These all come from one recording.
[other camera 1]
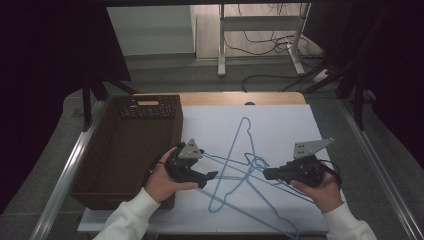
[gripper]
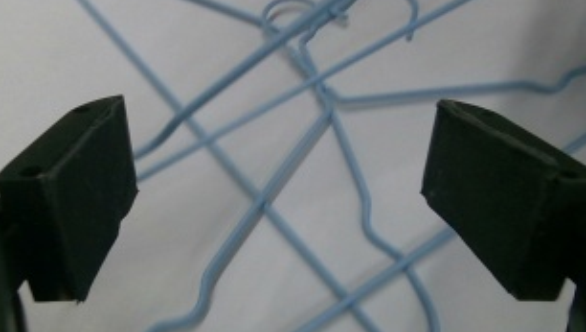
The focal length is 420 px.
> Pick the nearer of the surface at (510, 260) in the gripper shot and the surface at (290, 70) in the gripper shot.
The surface at (510, 260) in the gripper shot.
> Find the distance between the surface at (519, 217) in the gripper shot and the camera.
0.082 m.
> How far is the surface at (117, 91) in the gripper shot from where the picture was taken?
0.267 m.
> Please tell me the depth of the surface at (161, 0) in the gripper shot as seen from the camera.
0.308 m.
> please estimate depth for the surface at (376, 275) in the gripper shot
0.226 m.
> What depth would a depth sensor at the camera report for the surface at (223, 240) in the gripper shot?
0.227 m.
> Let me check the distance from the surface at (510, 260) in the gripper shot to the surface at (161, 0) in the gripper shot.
0.302 m.
